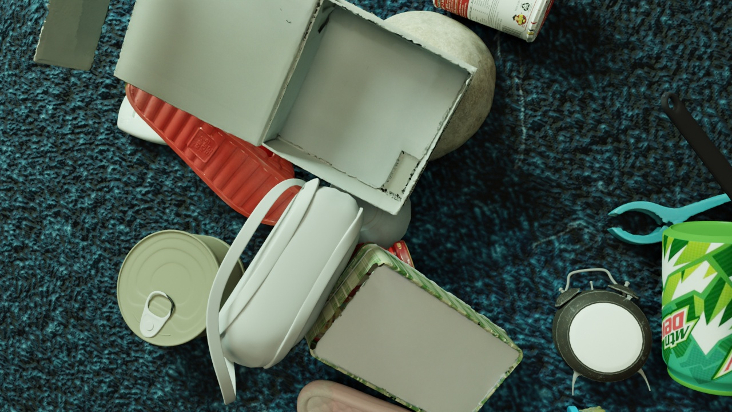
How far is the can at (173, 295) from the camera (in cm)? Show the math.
Edges: (173, 230), (173, 345)
Actual size ≈ 13.6 cm
Apparent size = 345 - 230 = 115 px
Focal length ≈ 520 px
Depth = focal length · actual size / apparent size = 520 · 13.6 / 115 = 61.5 cm
